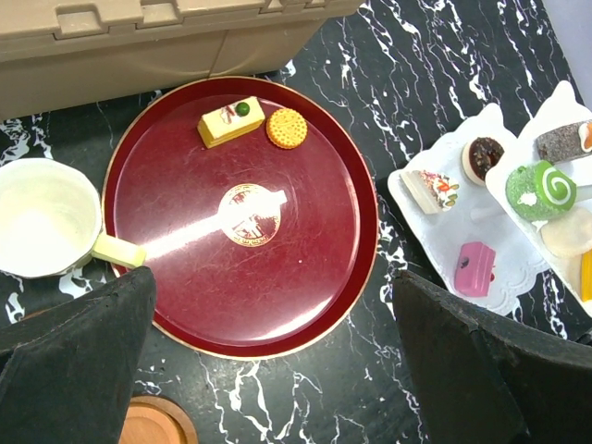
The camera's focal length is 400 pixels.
**A robot computes the horizontal offset from the yellow mug to the orange biscuit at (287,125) in image pixels, with x increasing rightward. Is that offset positive or negative?**
Positive.

**Which side of the orange biscuit, left or right, should a spoon go if it must sit between the orange biscuit and the yellow mug in the picture?**
Left.

**If you crop this photo a little at a time from the bottom edge, which of the orange biscuit or the yellow mug gets cut off first?**
The yellow mug.

**Suppose a depth sensor's output is colored so far things are bright and near things are dark. Which of the orange biscuit or the yellow mug shows up darker?**
The yellow mug.

